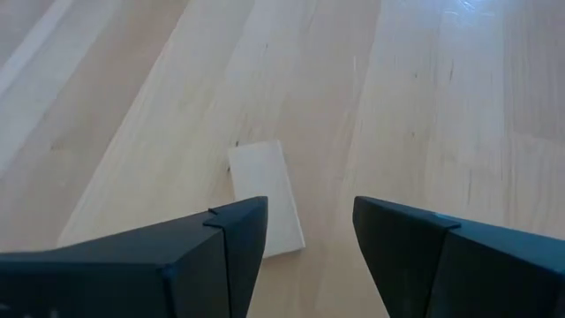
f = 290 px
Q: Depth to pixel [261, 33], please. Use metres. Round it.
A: About 0.21 m from the camera.
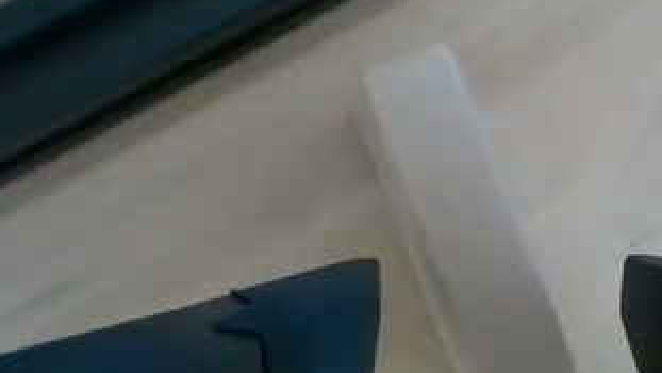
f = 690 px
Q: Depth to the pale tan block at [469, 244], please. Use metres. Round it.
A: About 0.12 m from the camera.
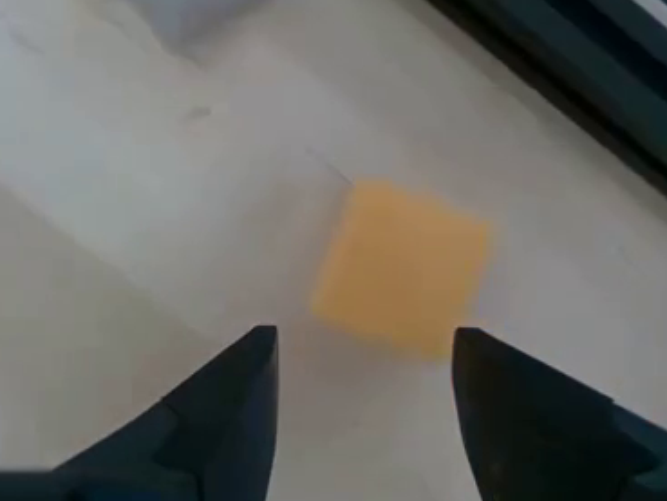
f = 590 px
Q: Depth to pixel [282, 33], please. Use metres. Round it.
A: About 0.14 m from the camera.
